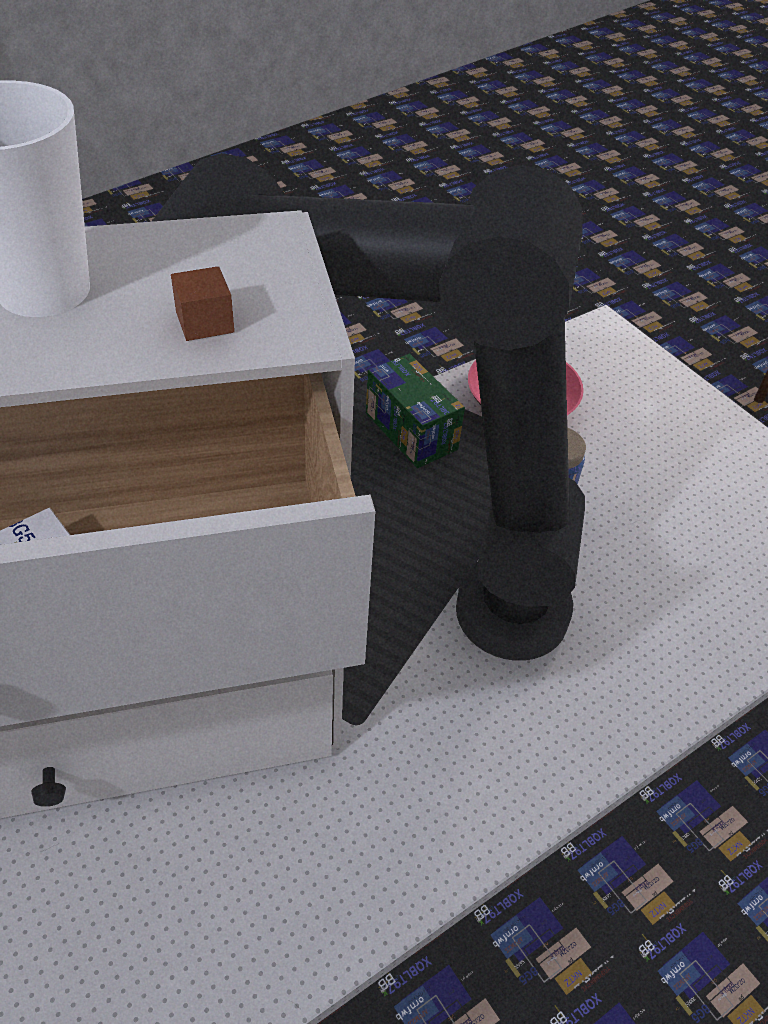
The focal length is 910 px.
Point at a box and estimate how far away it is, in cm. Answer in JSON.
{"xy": [414, 410], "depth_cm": 112.7}
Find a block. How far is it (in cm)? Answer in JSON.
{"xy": [203, 303], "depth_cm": 52.5}
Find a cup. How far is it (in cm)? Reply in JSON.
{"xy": [40, 203], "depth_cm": 49.2}
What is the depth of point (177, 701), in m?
0.76
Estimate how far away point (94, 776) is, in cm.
81.6
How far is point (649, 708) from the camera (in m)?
0.96
